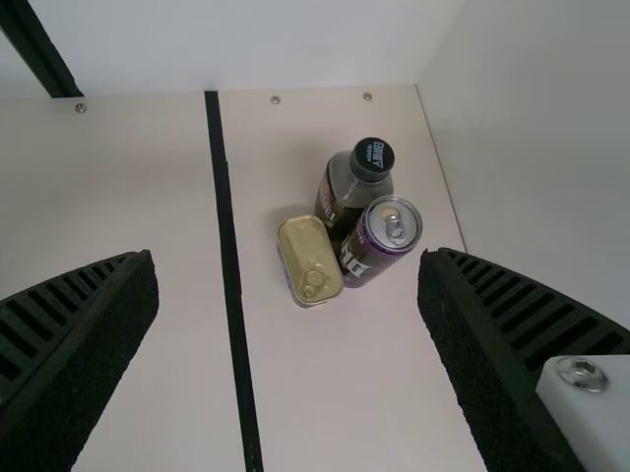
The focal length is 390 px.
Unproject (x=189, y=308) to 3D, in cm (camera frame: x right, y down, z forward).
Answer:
(-14.4, 8.3, 44.0)

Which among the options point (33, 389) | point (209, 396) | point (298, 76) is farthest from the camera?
point (298, 76)

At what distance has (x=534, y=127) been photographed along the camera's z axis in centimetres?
39.6

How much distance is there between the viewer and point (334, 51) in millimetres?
514

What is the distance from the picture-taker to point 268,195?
50.5 centimetres

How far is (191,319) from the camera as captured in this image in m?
0.437

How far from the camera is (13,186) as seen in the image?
45.4 cm

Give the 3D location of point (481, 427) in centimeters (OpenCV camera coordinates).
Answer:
(3.2, 3.7, 7.5)

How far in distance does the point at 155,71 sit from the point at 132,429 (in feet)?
1.379

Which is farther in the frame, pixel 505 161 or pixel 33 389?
pixel 505 161

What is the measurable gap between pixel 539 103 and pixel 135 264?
41.8cm

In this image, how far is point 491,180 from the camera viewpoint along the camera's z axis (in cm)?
46.8

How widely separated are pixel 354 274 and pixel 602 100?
0.895ft

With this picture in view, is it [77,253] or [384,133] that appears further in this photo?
[384,133]

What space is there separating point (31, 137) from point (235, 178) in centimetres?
25.8

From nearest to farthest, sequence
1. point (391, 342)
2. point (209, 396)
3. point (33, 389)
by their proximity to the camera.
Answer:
1. point (33, 389)
2. point (209, 396)
3. point (391, 342)

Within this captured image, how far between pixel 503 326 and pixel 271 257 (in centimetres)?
40.8

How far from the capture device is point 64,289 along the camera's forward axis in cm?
8.8

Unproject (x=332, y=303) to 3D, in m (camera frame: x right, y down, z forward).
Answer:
(0.020, 0.083, 0.470)

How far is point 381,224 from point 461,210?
0.234 metres

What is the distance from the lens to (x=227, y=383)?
420mm

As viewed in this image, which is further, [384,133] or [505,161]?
[384,133]

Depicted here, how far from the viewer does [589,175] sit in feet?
1.124
